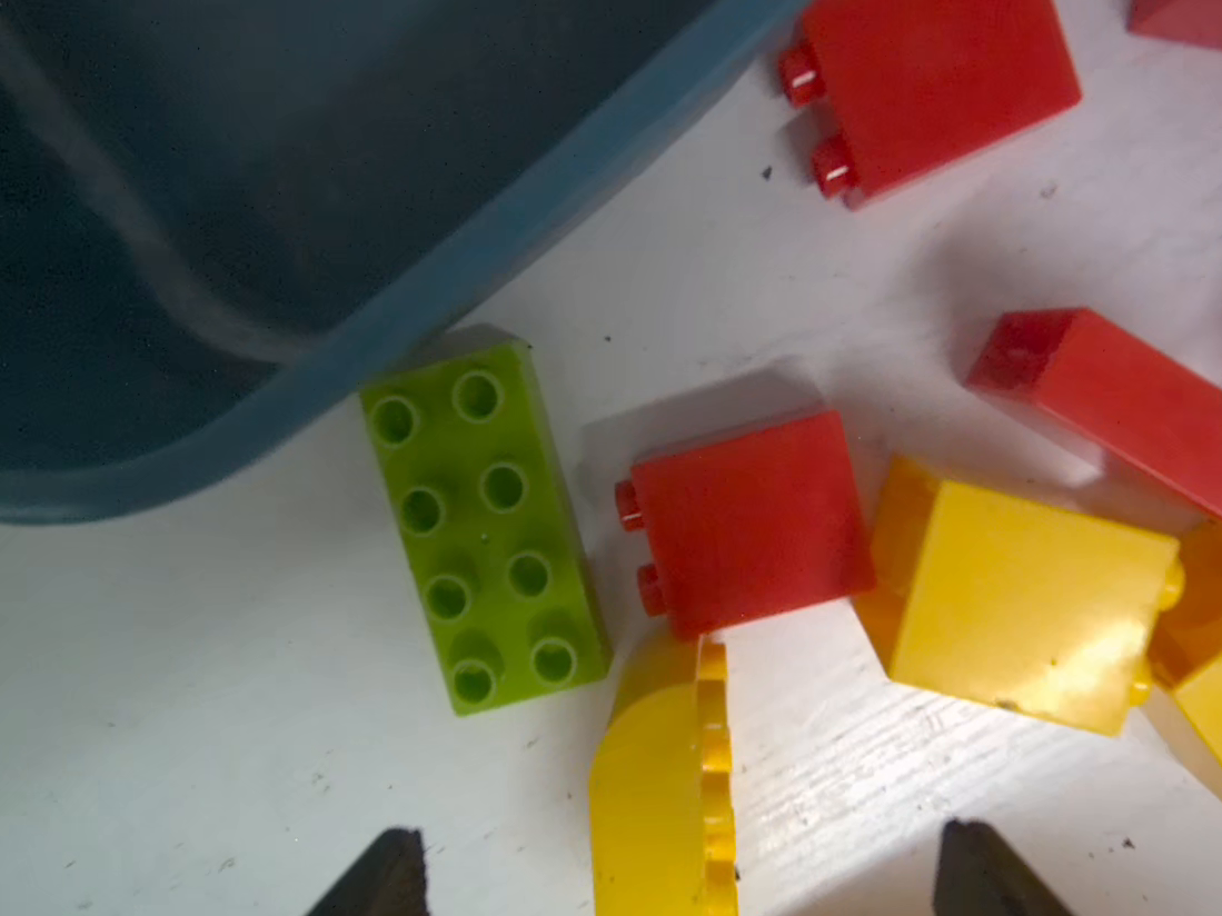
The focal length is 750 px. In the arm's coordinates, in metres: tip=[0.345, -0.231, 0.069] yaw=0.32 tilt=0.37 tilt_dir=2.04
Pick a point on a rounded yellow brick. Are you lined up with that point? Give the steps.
Rounded yellow brick: pixel (658, 858)
Spot straight below the gripper: (700, 756)
Error right in the picture ≈ -0.007 m
Error up in the picture ≈ -0.016 m
Picture right, in the arm's axes = (cos(yaw), sin(yaw)) = (cos(0.32), sin(0.32)) = (0.949, 0.315)
Picture up, in the arm's axes = (-sin(yaw), cos(yaw)) = (-0.315, 0.949)
Move = error right × picture right + error up × picture up = -0.007 × (0.949, 0.315) + (-0.016) × (-0.315, 0.949) = (-0.002, -0.017) m
Target = tip + move = (0.345, -0.231) + (-0.002, -0.017) = (0.343, -0.248) m
Length of the move = √((-0.002)² + (-0.017)²) = 0.017 m
Lined up (within 0.02 m)? 0.017 < 0.02, so yes
